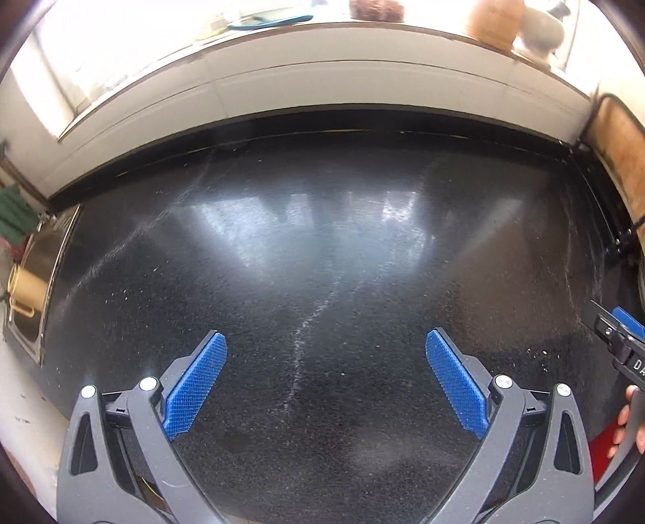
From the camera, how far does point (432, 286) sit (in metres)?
0.26

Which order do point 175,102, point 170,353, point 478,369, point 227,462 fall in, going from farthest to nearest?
point 175,102 → point 170,353 → point 227,462 → point 478,369

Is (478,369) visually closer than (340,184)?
Yes

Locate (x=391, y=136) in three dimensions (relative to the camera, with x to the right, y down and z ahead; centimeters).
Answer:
(11.5, -22.0, 36.5)

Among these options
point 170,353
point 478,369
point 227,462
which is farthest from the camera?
point 170,353

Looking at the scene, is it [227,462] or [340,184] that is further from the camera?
[340,184]

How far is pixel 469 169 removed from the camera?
1.078ft

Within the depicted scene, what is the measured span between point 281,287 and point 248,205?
13.1cm

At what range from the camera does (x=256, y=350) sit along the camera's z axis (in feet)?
0.80

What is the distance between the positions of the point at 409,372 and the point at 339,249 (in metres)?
0.16

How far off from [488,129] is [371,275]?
37.0 cm

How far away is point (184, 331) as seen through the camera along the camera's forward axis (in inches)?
10.17

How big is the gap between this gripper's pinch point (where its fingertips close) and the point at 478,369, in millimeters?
82

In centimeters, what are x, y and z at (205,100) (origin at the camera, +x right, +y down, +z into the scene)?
(-20.0, -28.3, 31.4)

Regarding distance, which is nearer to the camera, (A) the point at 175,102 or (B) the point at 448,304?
(B) the point at 448,304

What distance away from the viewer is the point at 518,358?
0.21m

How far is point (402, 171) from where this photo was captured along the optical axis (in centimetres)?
33.1

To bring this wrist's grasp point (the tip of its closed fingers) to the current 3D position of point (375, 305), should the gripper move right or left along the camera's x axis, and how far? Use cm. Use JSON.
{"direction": "right", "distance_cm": 5.6}

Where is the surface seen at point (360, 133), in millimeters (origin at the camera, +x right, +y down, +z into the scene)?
(63, -224, 370)

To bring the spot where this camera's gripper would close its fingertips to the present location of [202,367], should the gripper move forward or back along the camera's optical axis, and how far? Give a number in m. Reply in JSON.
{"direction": "back", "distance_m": 0.045}

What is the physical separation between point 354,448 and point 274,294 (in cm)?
18.5

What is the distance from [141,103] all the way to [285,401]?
0.54m

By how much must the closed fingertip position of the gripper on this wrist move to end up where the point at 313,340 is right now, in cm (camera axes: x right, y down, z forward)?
(-0.9, 4.1, 11.3)

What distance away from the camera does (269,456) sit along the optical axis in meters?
0.20

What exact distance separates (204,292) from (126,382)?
7.37 inches

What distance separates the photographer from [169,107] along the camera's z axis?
0.31m

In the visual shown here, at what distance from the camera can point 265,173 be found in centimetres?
34.4
